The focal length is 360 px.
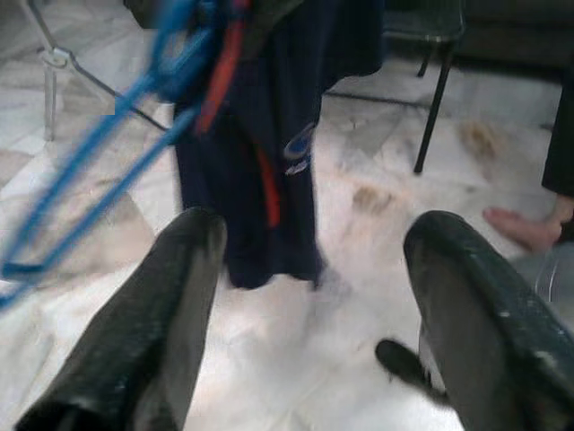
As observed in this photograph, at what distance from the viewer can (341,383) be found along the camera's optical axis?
737mm

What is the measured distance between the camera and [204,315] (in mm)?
75

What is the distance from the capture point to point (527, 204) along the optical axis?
0.929 m

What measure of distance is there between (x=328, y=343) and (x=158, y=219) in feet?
1.759

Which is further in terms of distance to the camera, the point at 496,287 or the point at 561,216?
the point at 561,216

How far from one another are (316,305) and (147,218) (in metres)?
0.497

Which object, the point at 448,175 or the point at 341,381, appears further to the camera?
the point at 448,175

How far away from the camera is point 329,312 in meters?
0.815

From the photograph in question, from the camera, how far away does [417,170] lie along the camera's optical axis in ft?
3.266

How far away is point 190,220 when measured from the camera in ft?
0.282

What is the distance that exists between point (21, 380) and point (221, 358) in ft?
1.402

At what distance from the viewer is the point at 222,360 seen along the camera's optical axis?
30.49 inches

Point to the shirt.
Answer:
(269,136)

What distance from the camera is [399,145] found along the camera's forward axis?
1061mm

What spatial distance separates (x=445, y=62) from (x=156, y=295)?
0.874 m

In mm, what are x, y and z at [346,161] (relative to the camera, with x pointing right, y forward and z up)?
(173, 1039, 163)

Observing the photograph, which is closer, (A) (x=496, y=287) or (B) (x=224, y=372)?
(A) (x=496, y=287)

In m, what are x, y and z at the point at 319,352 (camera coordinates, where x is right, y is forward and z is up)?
(0.071, 0.772, -0.288)
